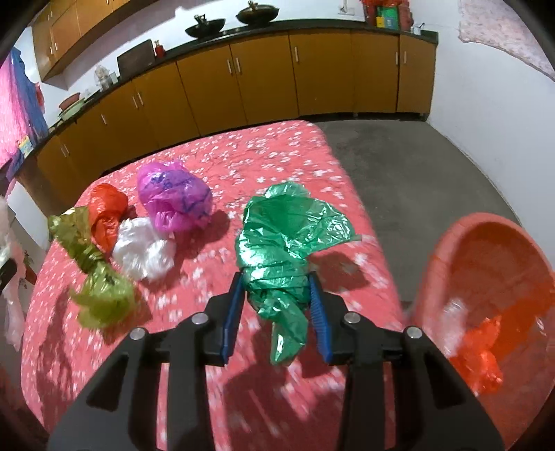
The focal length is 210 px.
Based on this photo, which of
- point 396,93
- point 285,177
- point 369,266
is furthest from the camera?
point 396,93

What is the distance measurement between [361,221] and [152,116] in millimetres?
1700

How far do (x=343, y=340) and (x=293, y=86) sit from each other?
1530mm

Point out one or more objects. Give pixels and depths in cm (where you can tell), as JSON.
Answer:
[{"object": "pink bag", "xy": [172, 199], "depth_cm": 15.8}, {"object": "olive-green bag", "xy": [94, 278]}, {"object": "white bag", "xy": [143, 249], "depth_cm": 15.3}, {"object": "orange bag", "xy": [480, 354]}, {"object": "red-orange bag", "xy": [106, 211], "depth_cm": 18.2}, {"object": "crumpled green plastic bag", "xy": [288, 226], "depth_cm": 11.9}]

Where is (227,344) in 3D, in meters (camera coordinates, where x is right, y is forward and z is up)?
(-0.017, 0.065, -0.041)

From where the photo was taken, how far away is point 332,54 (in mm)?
1027

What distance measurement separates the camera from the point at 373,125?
4.418 feet

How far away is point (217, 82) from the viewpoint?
1.157 meters

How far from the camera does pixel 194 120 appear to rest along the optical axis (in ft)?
4.431

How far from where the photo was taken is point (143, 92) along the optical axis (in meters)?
1.097

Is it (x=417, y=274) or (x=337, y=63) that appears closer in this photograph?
(x=417, y=274)

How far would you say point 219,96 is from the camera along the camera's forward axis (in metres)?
1.238

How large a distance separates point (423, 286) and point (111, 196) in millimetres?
326

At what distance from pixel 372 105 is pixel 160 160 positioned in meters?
1.570

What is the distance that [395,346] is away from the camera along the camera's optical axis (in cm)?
6.0

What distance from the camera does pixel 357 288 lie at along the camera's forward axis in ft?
0.462

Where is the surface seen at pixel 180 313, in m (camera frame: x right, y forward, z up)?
(-0.076, 0.147, -0.069)

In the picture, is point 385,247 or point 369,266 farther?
point 385,247
